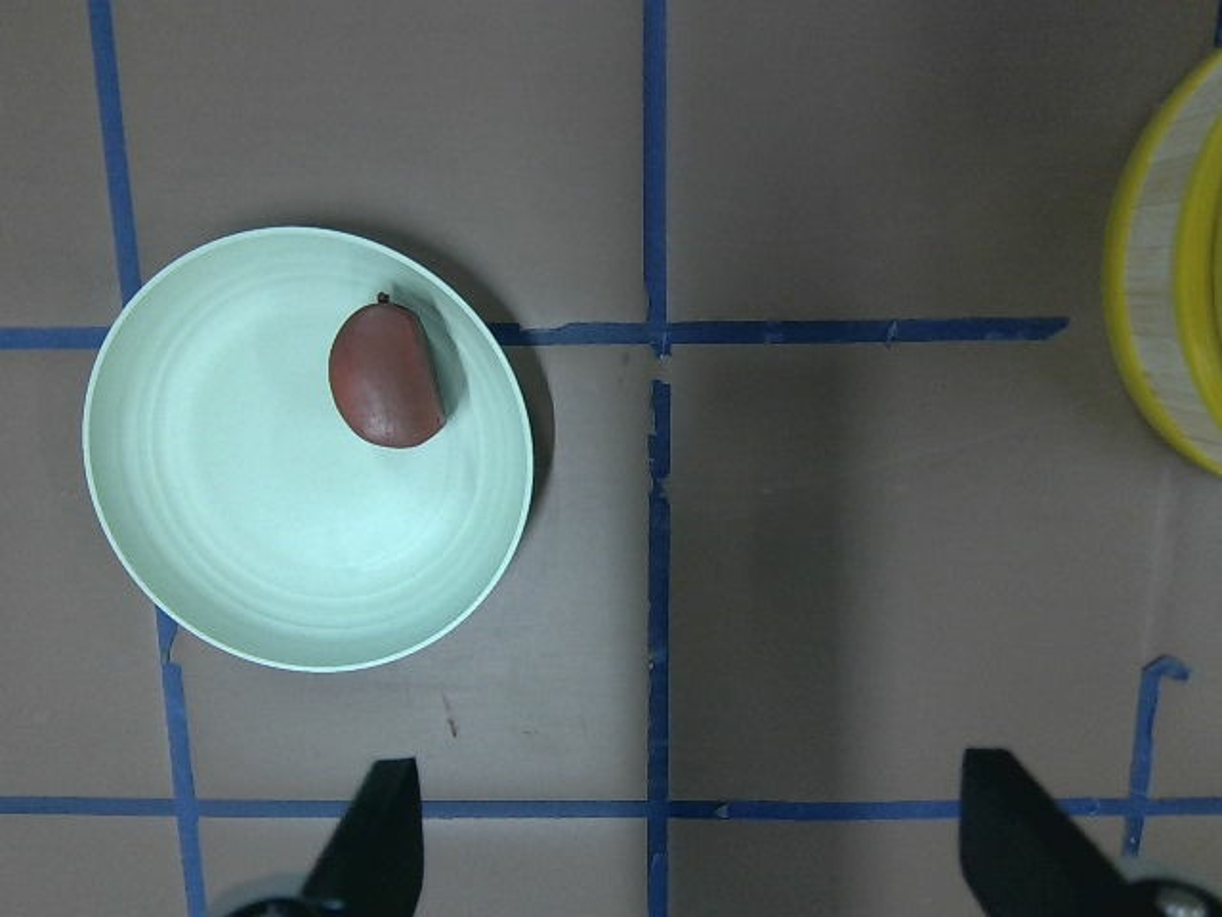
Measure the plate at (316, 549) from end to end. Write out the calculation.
Actual size: about 19.7 cm
Edges: (84, 448), (529, 448)
Size in the image = 529 - 84 = 445 px
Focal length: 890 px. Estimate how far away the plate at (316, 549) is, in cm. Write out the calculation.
Depth = focal length * actual size / size in the image = 890 * 19.7 / 445 = 39.4 cm
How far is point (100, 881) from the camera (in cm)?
46.4
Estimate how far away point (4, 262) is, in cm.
40.4
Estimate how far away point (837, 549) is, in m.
0.423
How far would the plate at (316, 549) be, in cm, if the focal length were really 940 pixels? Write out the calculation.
Depth = focal length * actual size / size in the image = 940 * 19.7 / 445 = 41.6 cm
